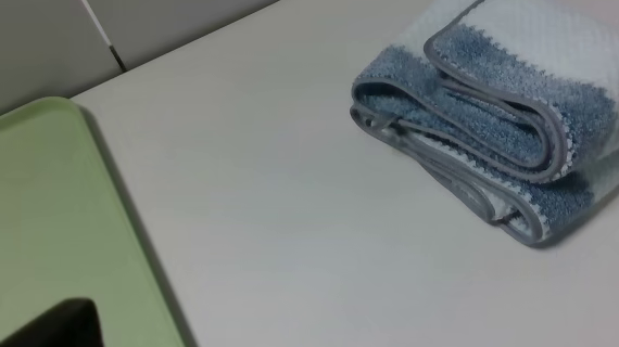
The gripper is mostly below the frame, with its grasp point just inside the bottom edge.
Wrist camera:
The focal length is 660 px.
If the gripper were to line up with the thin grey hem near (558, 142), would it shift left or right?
Right.

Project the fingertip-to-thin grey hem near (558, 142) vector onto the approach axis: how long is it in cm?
28.6 centimeters.

